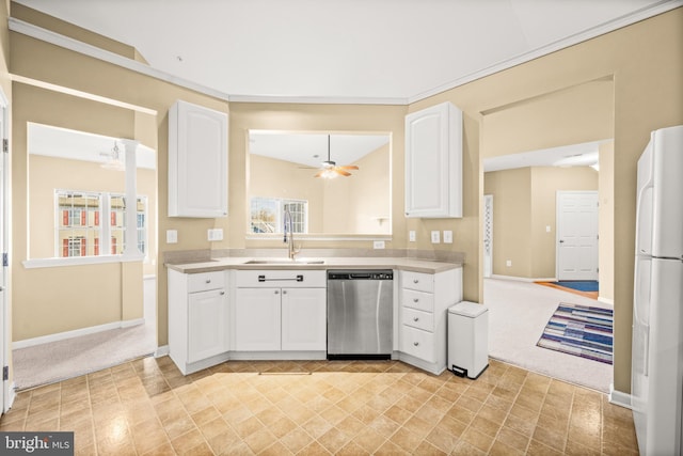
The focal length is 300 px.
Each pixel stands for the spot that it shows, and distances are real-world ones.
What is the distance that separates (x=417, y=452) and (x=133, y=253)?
12.4 feet

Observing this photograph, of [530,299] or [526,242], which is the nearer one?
[530,299]

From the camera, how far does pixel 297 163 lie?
312 inches

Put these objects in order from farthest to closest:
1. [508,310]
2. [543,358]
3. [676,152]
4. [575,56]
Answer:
1. [508,310]
2. [543,358]
3. [575,56]
4. [676,152]

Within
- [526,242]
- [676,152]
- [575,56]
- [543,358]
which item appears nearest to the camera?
[676,152]

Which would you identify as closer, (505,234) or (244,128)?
(244,128)

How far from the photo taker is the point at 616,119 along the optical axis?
6.82 ft

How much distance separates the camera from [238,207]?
3.16 metres

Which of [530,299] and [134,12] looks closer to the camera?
[134,12]

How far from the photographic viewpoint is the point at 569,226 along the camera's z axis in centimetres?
654

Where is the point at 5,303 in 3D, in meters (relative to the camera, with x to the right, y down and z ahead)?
(-2.20, 0.50, 1.95)

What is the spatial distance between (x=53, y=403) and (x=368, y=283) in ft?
7.87

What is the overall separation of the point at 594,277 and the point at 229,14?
8.21 metres

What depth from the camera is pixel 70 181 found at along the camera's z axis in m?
5.81

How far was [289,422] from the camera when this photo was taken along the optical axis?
187cm

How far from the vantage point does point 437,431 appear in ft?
5.85

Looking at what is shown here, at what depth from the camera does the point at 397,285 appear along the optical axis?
2.64 m

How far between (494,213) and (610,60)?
17.0 ft

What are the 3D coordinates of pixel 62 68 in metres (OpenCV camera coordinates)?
(-2.11, -1.20, 2.25)

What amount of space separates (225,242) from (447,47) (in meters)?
2.93

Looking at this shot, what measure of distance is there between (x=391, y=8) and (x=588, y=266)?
23.2 ft

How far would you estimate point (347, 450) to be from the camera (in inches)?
64.4

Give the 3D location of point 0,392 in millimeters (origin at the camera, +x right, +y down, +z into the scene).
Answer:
(-2154, 1038, 1881)
